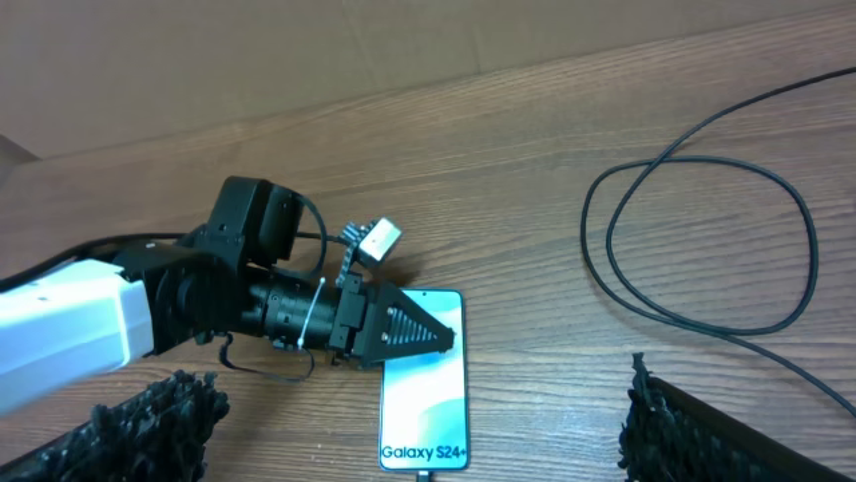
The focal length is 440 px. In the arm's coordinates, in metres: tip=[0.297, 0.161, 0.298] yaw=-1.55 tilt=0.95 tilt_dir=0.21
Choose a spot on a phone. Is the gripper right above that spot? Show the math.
Phone: pixel (423, 443)
Going straight down, the gripper lands at: (522, 456)
Gap right in the image ≈ -0.083 m
Gap up in the image ≈ 0.010 m
Image right, in the arm's axes = (cos(yaw), sin(yaw)) = (cos(-1.55), sin(-1.55)) = (0.021, -1.000)
Image up, in the arm's axes = (-sin(yaw), cos(yaw)) = (1.000, 0.021)
Move = gap right * image right + gap up * image up = -0.083 * (0.021, -1.000) + 0.010 * (1.000, 0.021) = (0.008, 0.083) m
Target = tip + move = (0.297, 0.161) + (0.008, 0.083) = (0.305, 0.244) m
Distance to move = sqrt(0.008^2 + 0.083^2) = 0.083 m
Lined up (within 0.02 m)? 0.083 >= 0.02, so no
